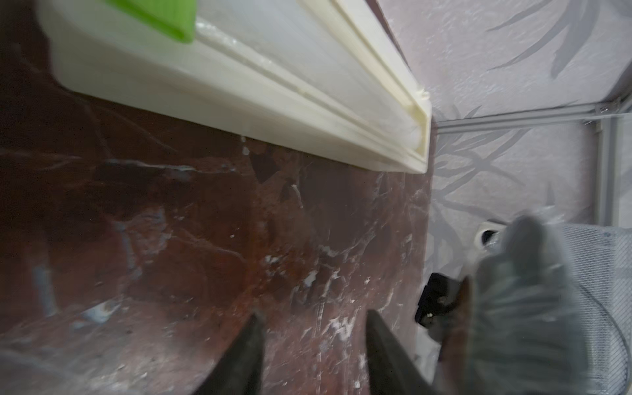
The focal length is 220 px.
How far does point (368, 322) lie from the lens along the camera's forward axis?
8.9cm

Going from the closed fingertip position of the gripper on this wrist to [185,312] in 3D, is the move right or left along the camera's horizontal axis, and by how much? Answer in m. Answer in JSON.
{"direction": "left", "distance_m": 0.086}

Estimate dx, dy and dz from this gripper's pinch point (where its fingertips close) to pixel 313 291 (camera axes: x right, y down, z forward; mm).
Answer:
(-2, 52, 159)

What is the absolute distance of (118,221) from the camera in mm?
117

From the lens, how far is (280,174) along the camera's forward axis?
203 millimetres

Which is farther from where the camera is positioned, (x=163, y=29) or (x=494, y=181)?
(x=494, y=181)

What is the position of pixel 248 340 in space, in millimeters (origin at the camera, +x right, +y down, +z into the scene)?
(-23, 46, 76)

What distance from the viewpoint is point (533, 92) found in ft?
1.80

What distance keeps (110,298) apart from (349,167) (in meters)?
0.25

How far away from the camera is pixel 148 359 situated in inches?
5.19

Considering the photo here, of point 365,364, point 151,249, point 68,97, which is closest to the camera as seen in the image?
point 68,97

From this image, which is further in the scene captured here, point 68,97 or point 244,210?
point 244,210

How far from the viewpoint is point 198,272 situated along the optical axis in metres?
0.15

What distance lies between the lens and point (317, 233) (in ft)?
0.83

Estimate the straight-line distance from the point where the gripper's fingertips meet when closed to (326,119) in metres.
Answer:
0.10

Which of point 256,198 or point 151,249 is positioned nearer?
point 151,249

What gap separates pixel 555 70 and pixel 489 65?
0.13m

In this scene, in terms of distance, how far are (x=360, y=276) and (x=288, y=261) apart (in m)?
0.17

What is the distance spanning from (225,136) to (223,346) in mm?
149

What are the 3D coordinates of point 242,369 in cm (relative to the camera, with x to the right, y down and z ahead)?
(-2.2, 5.0, 6.8)

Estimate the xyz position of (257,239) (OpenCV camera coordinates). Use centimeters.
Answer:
(-4.9, 3.4, 18.8)

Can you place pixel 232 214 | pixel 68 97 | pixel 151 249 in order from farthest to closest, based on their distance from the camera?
pixel 232 214 → pixel 151 249 → pixel 68 97

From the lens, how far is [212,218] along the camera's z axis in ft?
0.51

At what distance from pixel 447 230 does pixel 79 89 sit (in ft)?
2.81

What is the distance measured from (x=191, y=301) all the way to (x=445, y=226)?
0.79 meters

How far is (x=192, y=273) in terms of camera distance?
0.15m

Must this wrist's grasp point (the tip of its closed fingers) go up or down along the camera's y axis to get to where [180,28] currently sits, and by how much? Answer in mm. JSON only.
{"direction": "up", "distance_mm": 93}
